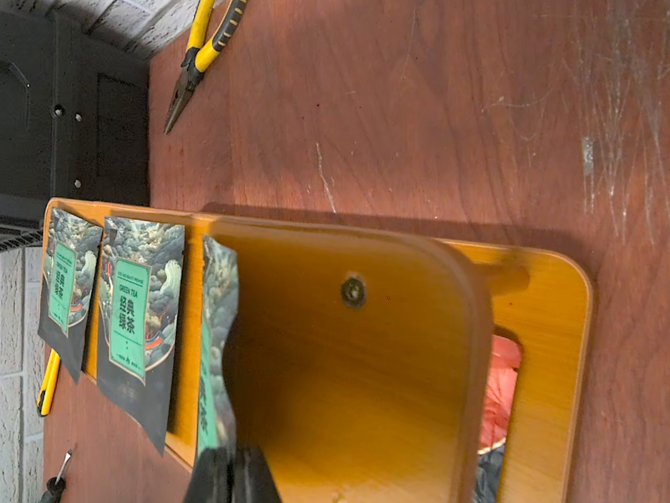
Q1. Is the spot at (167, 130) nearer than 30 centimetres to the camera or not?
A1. No

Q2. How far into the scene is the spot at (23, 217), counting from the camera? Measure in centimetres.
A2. About 34.6 centimetres

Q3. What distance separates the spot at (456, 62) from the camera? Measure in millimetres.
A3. About 256 millimetres

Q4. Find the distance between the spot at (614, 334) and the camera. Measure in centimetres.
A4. About 21.9 centimetres

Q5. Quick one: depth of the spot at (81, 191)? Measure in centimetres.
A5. About 37.2 centimetres

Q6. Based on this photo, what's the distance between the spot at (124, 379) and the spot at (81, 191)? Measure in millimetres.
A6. About 266 millimetres

